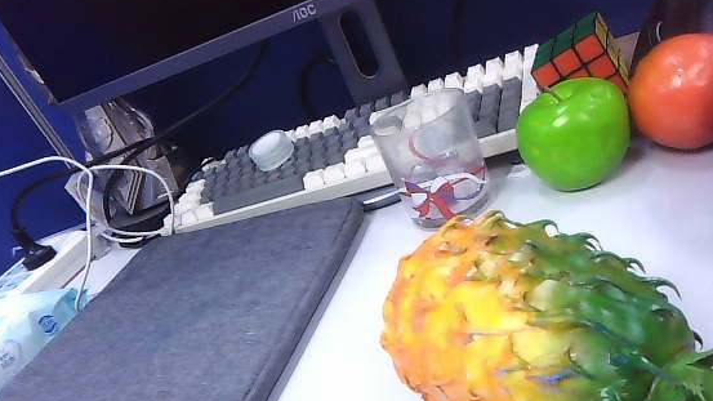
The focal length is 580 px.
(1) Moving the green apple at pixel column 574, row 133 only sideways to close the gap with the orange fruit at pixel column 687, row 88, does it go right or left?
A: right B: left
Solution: A
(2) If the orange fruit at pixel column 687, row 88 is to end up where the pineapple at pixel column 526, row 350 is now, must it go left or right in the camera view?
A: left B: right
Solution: A
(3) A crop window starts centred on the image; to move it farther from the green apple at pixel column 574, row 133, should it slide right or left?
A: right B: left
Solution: B
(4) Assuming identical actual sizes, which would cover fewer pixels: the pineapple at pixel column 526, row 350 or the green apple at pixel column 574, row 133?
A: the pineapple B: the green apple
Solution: B
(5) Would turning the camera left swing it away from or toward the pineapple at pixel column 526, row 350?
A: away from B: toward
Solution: A
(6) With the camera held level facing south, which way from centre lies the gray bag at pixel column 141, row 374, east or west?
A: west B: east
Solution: B
